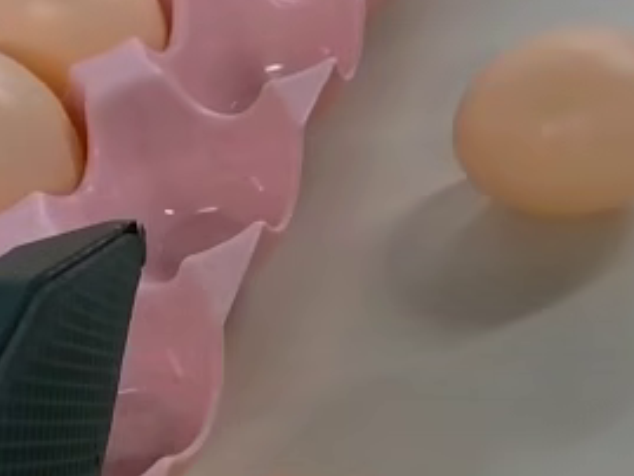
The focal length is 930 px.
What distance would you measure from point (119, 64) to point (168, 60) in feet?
0.07

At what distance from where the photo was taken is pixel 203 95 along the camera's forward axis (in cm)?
20.7

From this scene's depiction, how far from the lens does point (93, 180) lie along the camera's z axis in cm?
17.9

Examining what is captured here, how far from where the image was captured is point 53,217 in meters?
0.17

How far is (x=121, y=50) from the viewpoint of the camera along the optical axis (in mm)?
184

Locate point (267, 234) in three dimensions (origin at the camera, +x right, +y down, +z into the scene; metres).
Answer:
(-0.011, -0.001, 0.219)

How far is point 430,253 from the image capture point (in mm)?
207

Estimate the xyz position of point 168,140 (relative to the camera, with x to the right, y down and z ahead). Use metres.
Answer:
(-0.029, -0.020, 0.188)

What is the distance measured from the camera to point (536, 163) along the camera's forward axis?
0.18 meters

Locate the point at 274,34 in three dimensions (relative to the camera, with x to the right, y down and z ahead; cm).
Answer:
(-1.0, -4.7, 21.5)

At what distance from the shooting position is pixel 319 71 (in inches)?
8.10

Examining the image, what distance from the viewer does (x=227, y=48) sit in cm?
21.0

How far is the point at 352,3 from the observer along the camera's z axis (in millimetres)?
223
